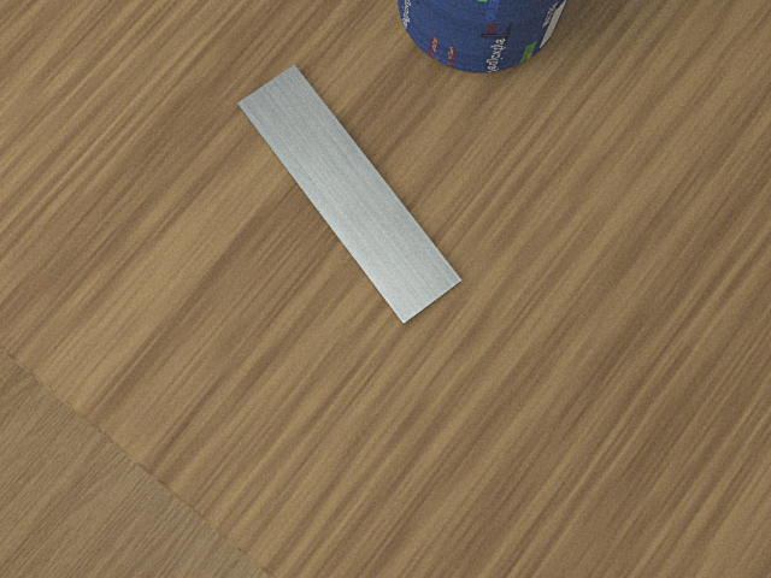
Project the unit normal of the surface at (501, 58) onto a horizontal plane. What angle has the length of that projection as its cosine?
About 0 degrees.

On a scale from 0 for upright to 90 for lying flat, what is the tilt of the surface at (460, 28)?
About 0 degrees.

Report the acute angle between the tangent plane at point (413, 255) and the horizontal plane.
About 0 degrees.

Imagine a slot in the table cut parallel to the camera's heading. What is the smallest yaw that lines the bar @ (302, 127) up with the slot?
About 40 degrees.

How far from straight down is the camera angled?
About 10 degrees.

